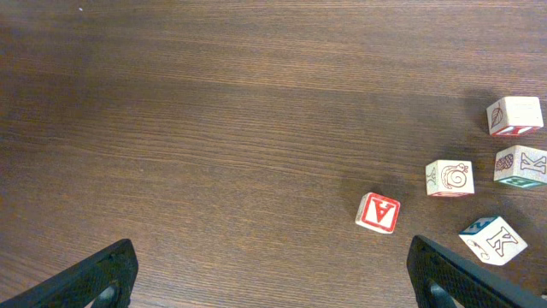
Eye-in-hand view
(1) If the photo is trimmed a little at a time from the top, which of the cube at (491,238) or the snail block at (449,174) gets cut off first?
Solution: the snail block
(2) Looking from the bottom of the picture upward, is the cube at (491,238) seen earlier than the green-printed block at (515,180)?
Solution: yes
